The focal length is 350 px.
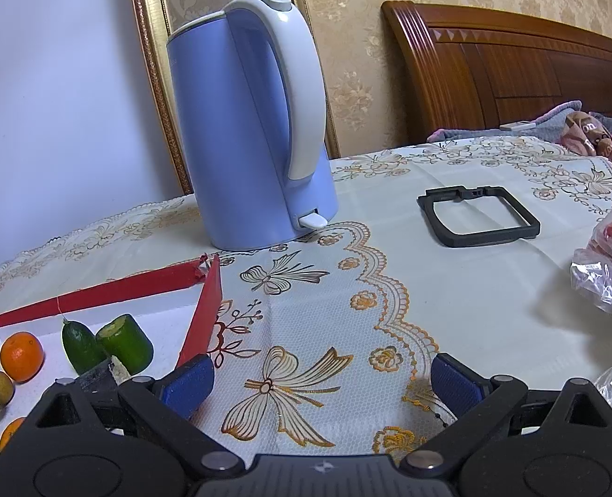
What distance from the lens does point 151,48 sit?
26.75 inches

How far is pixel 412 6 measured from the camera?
78.1cm

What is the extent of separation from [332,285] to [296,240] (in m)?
0.10

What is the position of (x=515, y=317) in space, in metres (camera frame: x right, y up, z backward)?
(0.123, -0.039, -0.175)

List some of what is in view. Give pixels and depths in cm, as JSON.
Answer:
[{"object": "box", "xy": [203, 313], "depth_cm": 20.1}, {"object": "embroidered tablecloth", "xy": [373, 290], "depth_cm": 23.3}]

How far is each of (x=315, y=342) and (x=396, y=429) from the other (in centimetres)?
7.8

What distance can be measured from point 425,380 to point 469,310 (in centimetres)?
6.0

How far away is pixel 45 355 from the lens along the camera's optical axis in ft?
0.80

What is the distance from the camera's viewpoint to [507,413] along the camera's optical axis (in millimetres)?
63

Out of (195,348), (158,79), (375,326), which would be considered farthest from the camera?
(158,79)

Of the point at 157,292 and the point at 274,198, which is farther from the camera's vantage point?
the point at 274,198

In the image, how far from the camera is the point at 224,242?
0.35 metres

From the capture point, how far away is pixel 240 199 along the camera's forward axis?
0.32 meters

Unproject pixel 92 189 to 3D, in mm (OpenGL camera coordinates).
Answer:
(-612, 179, -863)

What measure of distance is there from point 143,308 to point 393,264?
0.20m

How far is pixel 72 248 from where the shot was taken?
0.52 m

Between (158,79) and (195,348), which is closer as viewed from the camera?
(195,348)

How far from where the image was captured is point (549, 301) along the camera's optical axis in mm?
177
